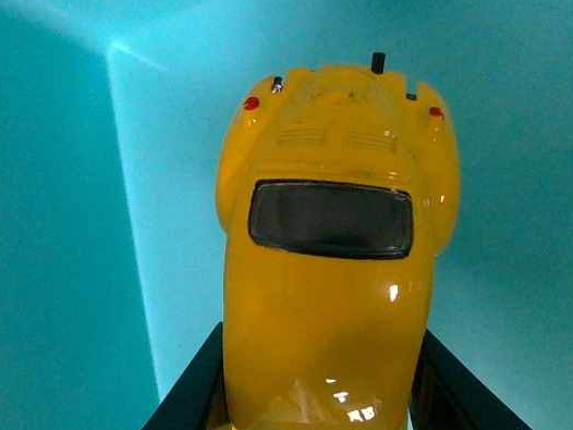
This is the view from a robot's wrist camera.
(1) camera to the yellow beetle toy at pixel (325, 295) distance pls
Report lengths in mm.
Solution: 71
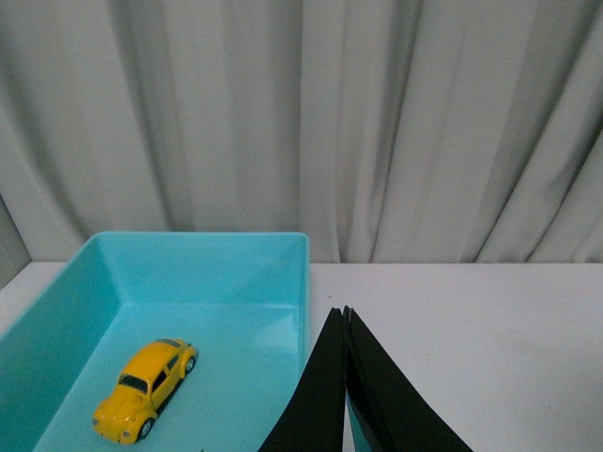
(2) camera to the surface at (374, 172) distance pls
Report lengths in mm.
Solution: 466
